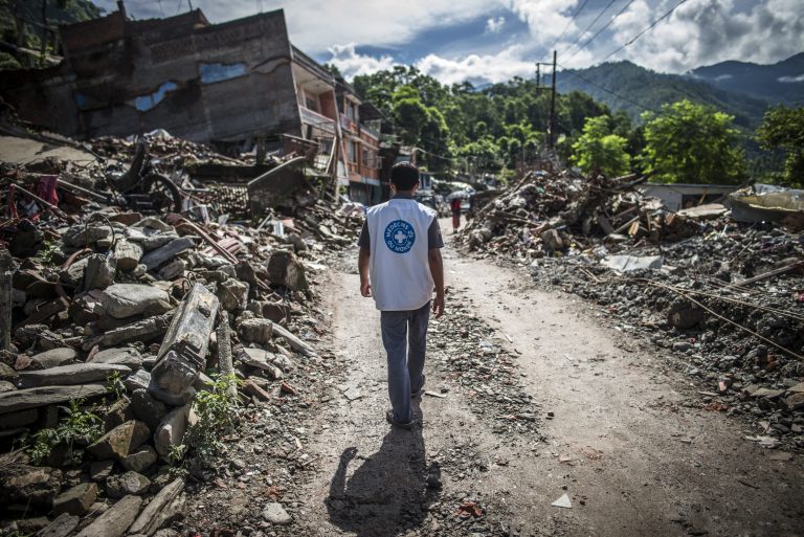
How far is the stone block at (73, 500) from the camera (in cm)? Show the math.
Edge pixels: (53, 512), (98, 490)
Real size ≈ 30.8 cm
Apparent size = sqrt((98 - 53)^2 + (512 - 490)^2) = 50 px
Focal length ≈ 390 px
Distance from the camera = focal length * real size / apparent size = 390 * 30.8 / 50 = 240.2 cm
